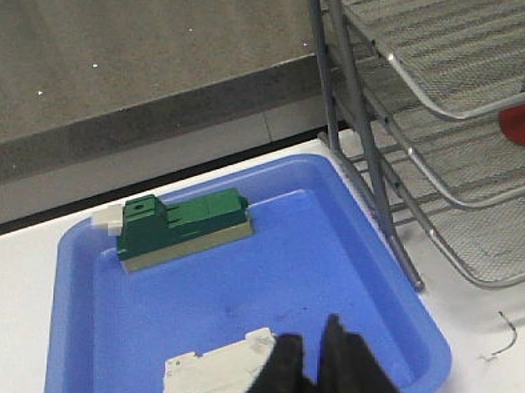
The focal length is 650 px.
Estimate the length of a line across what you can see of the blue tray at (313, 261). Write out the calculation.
Actual size ≈ 25.8 cm
Edges: (45, 386), (392, 258)
Size in pixels = sqrt((392 - 45)^2 + (386 - 258)^2) = 370 px
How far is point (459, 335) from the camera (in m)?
0.453
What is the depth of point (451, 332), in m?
0.457
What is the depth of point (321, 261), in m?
0.543
